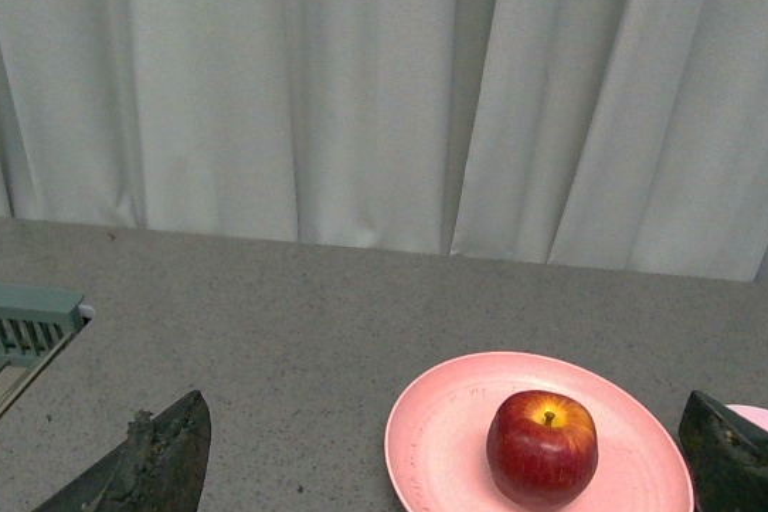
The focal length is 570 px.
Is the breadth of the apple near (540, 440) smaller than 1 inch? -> Nope.
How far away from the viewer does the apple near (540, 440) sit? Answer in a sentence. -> Measured from the camera, the apple near (540, 440) is 14.8 inches away.
